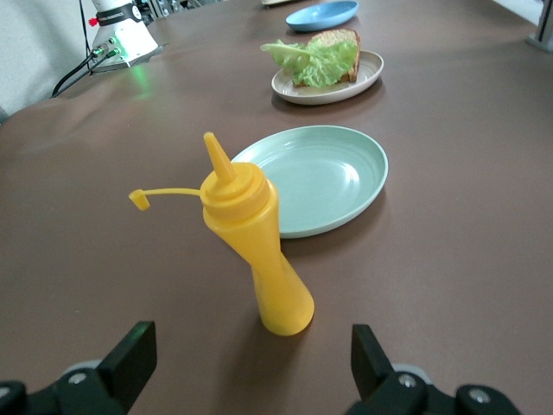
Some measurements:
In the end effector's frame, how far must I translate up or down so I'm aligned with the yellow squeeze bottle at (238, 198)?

Go 2.5 in up.

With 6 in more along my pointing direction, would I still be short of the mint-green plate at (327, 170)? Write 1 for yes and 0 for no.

1

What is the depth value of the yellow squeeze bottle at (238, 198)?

It's about 6.8 in away.

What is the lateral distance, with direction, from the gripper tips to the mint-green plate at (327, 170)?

Maybe 2.8 in to the right.

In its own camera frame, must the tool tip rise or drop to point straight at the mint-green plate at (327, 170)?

Up from the camera's view.

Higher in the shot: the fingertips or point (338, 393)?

The fingertips are higher in the shot.

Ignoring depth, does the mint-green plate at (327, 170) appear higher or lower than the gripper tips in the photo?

In the photo, the mint-green plate at (327, 170) appears higher than the gripper tips.

